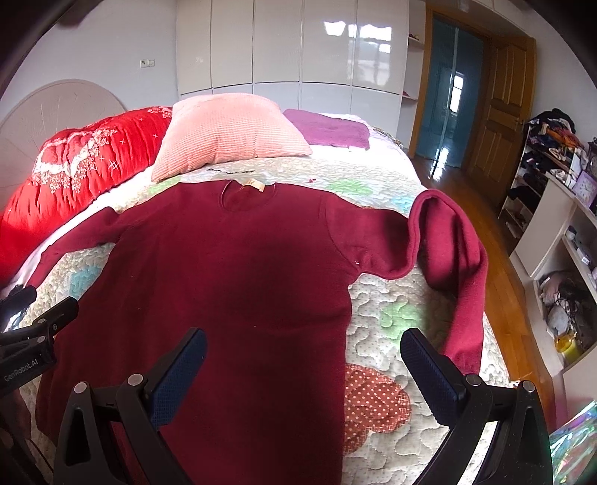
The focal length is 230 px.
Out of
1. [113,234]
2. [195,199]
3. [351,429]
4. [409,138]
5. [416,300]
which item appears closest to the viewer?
[351,429]

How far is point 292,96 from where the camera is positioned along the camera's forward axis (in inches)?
62.53

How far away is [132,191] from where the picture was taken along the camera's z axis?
47.0 cm

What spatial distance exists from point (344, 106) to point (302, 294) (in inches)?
77.51

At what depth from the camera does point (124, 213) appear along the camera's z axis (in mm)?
369

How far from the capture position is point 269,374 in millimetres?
180

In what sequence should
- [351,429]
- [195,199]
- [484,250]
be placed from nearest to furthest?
1. [351,429]
2. [484,250]
3. [195,199]

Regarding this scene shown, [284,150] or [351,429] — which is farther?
[284,150]

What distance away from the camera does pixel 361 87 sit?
1.44m

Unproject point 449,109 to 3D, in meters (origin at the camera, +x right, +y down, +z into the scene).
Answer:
(1.879, -1.956, 1.920)

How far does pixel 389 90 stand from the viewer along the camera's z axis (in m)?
1.40

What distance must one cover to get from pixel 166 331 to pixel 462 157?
3.48 meters

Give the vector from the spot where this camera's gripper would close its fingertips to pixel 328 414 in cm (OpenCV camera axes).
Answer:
(2.2, 8.2, 2.8)

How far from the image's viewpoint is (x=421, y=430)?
0.463ft

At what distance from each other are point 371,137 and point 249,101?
483 mm

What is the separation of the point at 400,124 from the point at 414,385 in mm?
2618

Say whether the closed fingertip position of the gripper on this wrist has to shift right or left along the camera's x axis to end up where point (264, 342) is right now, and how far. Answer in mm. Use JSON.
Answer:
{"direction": "left", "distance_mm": 33}

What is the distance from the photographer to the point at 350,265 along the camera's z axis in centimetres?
26.8

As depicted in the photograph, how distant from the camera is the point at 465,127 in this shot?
2.00 metres

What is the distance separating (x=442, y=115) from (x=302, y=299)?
3.15 meters

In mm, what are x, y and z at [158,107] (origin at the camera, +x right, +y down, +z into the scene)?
(-549, -618, 615)

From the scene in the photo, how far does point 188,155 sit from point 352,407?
574mm

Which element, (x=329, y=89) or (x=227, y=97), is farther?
(x=329, y=89)

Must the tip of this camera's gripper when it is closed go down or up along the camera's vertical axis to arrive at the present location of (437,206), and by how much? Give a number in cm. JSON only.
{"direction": "up", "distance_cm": 9.7}

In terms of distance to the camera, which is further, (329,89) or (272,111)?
(329,89)

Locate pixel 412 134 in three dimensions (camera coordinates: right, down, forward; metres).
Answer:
(1.266, -1.478, 2.064)

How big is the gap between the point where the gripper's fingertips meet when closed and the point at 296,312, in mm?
96
